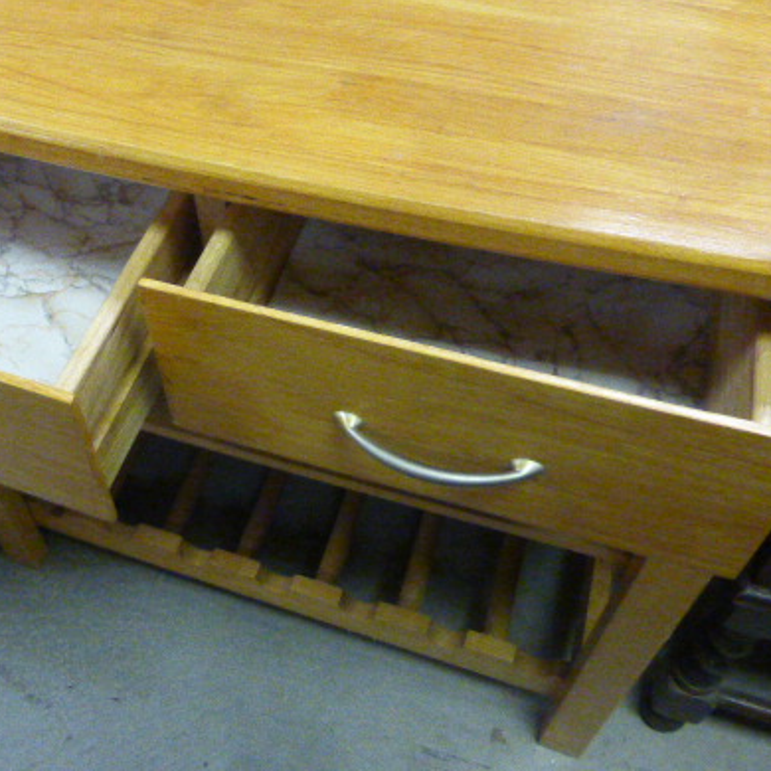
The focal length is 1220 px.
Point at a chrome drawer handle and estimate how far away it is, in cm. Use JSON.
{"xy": [435, 473], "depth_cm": 75.5}
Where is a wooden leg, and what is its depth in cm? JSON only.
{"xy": [621, 651], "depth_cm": 91.1}
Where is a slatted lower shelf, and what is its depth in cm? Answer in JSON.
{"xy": [331, 560], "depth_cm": 113.9}
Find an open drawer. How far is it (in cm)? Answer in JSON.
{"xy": [479, 398], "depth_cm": 70.9}
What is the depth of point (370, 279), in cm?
92.8
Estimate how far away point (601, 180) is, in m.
0.699
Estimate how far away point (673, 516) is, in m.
0.735
